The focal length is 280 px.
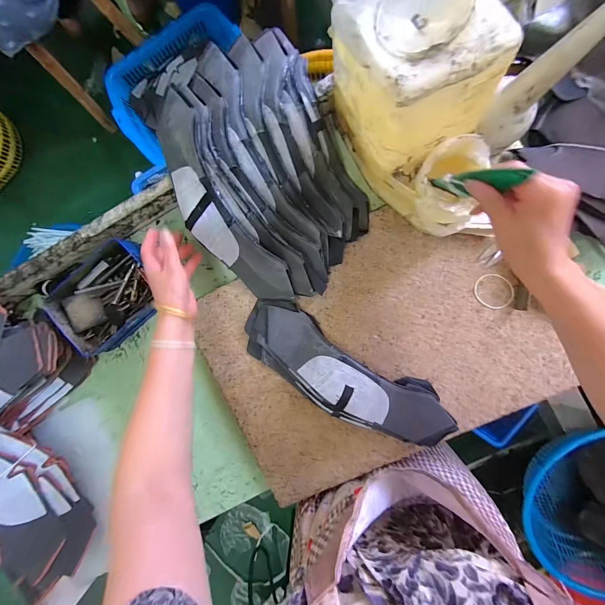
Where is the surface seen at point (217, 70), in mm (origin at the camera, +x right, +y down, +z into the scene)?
(-116, -316, 381)

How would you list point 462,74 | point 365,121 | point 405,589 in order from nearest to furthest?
point 405,589 < point 462,74 < point 365,121

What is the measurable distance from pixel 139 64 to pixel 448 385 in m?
1.456

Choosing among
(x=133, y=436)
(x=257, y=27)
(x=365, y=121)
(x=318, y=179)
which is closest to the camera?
(x=133, y=436)

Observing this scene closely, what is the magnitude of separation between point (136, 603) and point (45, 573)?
0.414m

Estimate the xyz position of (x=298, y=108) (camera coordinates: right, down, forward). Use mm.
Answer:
(-6, -267, 387)

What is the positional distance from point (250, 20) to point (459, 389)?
1.543 meters

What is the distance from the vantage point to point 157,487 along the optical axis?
0.287 m

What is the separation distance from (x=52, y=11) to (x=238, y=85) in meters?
0.977

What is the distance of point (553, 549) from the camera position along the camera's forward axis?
0.947 metres

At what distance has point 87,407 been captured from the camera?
20.23 inches

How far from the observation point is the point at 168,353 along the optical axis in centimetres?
34.3

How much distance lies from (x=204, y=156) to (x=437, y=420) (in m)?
0.518

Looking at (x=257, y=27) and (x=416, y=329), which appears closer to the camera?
(x=416, y=329)

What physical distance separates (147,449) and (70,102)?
1430mm

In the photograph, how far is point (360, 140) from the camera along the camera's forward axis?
382mm

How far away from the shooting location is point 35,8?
790mm

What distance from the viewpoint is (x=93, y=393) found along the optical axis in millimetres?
514

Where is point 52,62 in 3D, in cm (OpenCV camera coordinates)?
(-82.5, -79.4, 92.6)

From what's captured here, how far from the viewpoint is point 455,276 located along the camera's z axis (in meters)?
0.441

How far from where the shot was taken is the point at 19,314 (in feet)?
1.641

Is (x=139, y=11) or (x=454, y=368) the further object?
(x=139, y=11)

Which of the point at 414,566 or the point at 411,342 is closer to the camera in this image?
the point at 414,566
